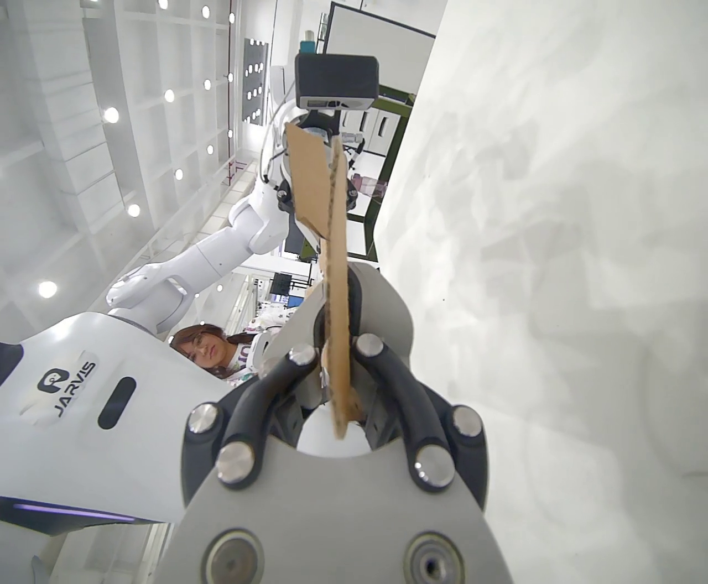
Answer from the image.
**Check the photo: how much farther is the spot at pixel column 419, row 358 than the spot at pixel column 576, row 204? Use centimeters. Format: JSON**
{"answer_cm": 20}

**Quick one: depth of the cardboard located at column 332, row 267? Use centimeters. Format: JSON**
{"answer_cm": 9}

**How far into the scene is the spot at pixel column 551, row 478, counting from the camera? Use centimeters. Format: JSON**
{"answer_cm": 16}

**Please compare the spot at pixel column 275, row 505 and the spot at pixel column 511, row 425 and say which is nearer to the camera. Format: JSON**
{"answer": "spot at pixel column 275, row 505"}

